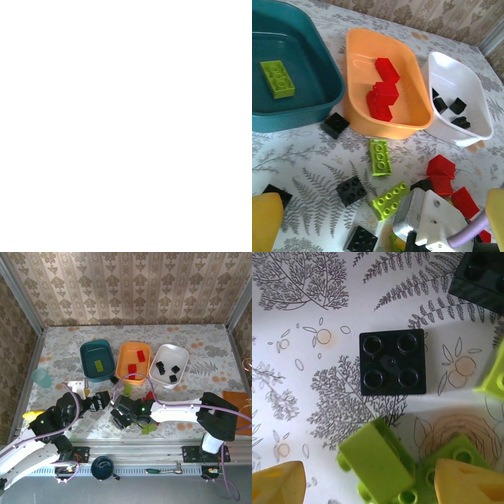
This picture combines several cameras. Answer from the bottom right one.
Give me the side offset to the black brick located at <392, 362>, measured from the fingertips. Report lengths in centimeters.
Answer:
right 1.1 cm
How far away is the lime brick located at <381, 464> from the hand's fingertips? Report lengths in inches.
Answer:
0.3 in
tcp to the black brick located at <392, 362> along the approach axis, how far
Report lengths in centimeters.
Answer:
3.7 cm
